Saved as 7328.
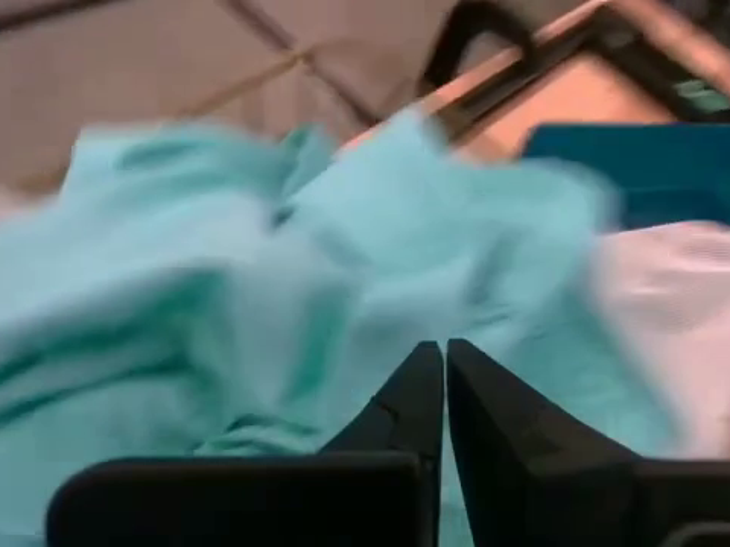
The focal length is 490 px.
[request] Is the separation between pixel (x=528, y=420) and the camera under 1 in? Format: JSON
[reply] {"value": false}
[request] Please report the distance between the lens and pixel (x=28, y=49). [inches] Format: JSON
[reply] {"value_in": 57.3}
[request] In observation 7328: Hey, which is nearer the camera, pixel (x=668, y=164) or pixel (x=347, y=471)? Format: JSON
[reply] {"value": "pixel (x=347, y=471)"}
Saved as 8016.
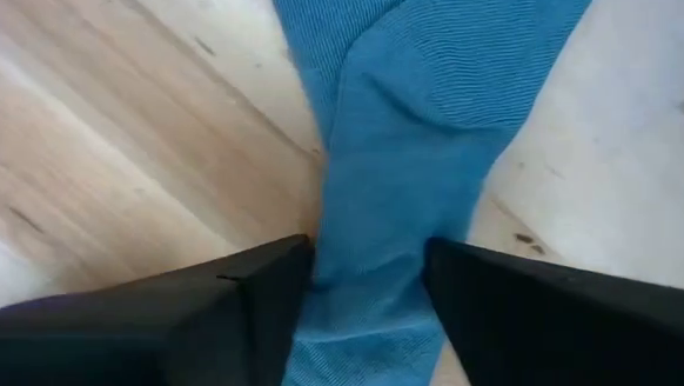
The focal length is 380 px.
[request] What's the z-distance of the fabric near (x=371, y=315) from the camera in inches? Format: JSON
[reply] {"value_in": 4.1}
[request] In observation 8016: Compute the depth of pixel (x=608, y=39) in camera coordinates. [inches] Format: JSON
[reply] {"value_in": 3.7}
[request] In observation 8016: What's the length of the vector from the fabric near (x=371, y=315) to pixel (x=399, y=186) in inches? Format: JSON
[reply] {"value_in": 1.4}
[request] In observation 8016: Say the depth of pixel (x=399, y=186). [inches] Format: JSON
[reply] {"value_in": 3.8}
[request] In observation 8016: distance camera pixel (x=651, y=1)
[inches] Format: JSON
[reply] {"value_in": 3.7}
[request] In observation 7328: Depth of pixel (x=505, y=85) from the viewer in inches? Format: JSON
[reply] {"value_in": 16.4}
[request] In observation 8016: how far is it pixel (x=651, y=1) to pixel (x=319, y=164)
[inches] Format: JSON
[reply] {"value_in": 3.6}
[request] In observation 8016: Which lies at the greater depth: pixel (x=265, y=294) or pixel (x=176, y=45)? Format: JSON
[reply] {"value": "pixel (x=176, y=45)"}
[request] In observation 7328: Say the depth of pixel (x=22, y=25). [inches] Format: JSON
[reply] {"value_in": 59.0}
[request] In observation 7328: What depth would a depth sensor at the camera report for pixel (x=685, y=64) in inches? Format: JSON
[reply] {"value_in": 20.0}
